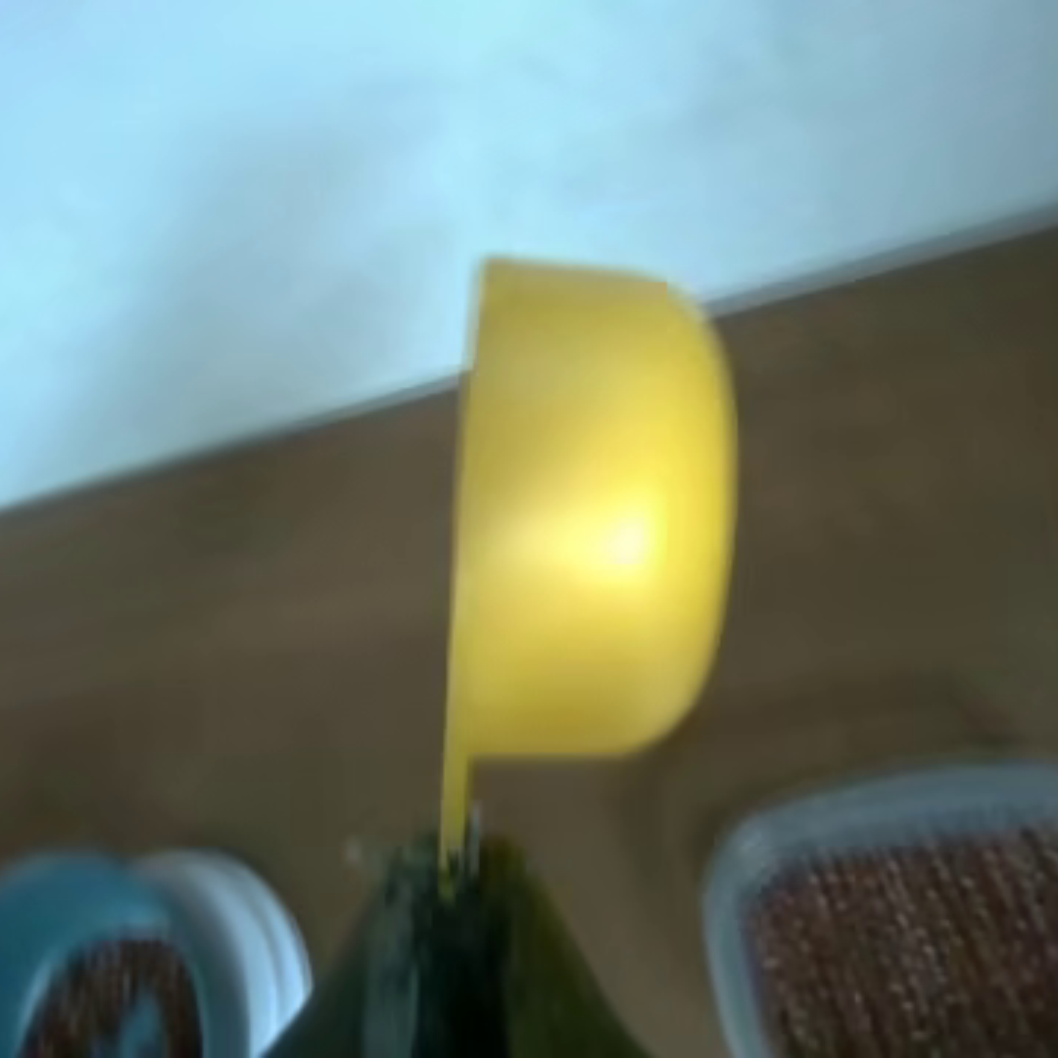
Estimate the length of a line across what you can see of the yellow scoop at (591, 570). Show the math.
True size ~ 5.7 cm
Endpoints: (583, 754), (606, 273)
Apparent size = sqrt((606 - 583)**2 + (754 - 273)**2) = 482 px
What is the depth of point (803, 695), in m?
0.446
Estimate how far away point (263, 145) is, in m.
0.414
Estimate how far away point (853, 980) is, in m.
0.358
